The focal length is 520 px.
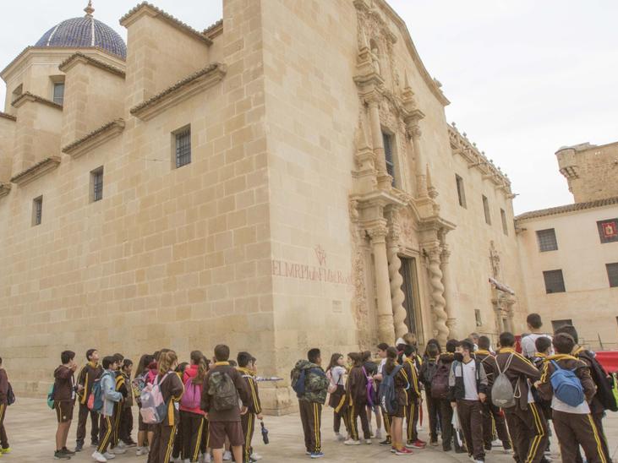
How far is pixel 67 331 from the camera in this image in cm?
1419

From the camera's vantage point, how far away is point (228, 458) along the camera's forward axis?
6.69m

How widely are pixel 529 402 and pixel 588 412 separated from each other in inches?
23.5

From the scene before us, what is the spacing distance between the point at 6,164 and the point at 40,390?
1023 centimetres

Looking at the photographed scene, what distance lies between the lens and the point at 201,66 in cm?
1552

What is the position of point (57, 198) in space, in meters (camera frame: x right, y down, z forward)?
(-8.14, -1.05, 15.98)

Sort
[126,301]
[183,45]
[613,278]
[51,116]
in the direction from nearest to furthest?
[126,301] → [183,45] → [51,116] → [613,278]

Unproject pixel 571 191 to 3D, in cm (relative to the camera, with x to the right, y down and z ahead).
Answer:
(1717, -267, 3630)

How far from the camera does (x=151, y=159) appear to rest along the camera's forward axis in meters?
13.0

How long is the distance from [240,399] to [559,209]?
28985 mm

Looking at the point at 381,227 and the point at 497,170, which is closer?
the point at 381,227

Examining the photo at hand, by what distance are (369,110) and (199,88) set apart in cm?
522

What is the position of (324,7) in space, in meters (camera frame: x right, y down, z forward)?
(0.37, -6.05, 14.06)

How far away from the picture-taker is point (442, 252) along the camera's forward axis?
56.3 feet

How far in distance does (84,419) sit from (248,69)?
7766 mm

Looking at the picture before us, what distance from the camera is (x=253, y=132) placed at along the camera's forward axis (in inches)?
430

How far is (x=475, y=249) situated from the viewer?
2224cm

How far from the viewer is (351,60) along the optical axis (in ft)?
49.2

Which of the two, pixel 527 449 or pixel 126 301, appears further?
pixel 126 301

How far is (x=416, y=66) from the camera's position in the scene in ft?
69.1

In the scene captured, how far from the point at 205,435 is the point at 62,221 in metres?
11.4

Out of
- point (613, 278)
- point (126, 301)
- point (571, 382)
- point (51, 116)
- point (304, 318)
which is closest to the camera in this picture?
point (571, 382)

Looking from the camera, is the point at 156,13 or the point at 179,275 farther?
the point at 156,13
